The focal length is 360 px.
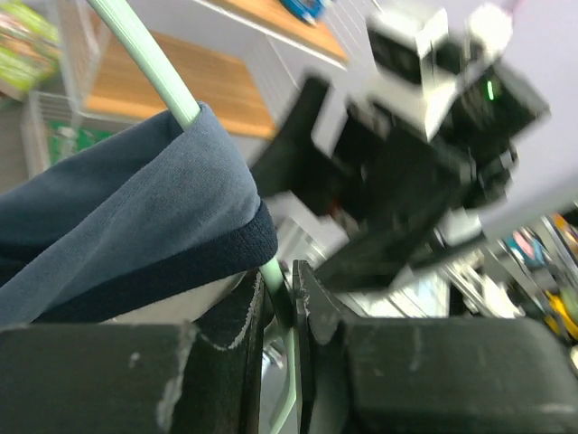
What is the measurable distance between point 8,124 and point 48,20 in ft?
0.827

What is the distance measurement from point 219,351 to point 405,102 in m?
0.221

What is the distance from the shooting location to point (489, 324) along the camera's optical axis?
0.114 ft

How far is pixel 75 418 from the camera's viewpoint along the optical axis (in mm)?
29

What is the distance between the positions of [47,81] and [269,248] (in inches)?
28.84

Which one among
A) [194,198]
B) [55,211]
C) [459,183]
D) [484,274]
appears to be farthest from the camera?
[484,274]

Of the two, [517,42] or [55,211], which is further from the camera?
[517,42]

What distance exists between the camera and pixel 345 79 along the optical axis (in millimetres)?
671

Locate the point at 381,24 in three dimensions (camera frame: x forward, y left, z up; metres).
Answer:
(0.204, -0.053, 0.113)

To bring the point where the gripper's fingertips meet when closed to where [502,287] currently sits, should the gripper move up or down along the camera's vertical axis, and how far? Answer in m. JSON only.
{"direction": "down", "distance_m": 0.241}

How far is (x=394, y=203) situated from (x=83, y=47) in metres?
0.375

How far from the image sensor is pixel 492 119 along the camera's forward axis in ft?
0.798

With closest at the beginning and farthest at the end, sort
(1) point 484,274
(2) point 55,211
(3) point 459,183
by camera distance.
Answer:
(2) point 55,211, (3) point 459,183, (1) point 484,274

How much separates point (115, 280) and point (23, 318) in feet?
0.108

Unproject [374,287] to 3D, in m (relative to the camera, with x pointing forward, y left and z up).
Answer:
(0.229, -0.055, -0.045)

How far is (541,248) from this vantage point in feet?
2.674

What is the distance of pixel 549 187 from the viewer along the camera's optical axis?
0.630m

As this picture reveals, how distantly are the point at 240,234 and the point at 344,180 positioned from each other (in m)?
0.157

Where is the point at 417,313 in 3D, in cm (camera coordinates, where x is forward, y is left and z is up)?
(101.5, -36.8, -27.1)

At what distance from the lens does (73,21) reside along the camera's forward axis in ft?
1.393

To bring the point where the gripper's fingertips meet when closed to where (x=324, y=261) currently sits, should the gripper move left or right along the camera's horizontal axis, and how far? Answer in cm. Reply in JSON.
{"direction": "right", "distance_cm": 2.4}

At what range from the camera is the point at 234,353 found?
5.2 cm

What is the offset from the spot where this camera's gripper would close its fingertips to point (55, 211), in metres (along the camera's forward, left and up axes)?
(0.001, 0.097, 0.022)

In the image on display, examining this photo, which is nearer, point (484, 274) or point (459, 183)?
point (459, 183)

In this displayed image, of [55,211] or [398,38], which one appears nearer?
[55,211]

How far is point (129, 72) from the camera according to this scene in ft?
1.465

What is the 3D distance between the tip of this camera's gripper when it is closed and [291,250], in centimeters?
68.6
